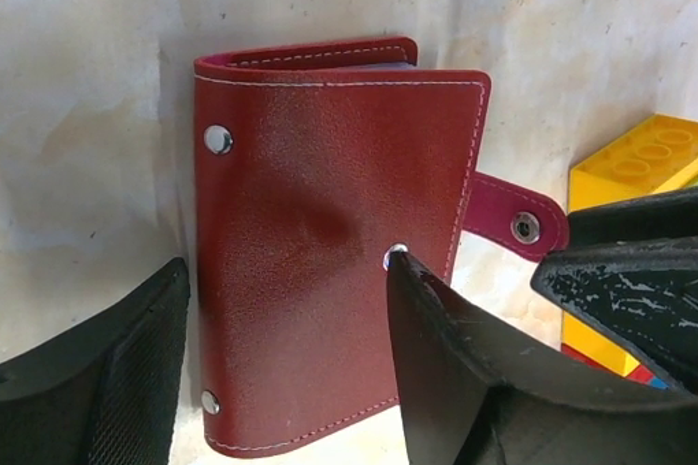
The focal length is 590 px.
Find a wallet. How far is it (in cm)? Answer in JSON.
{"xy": [338, 131], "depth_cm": 14.0}
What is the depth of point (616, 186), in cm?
22.5
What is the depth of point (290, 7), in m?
0.15
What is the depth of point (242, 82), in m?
0.12
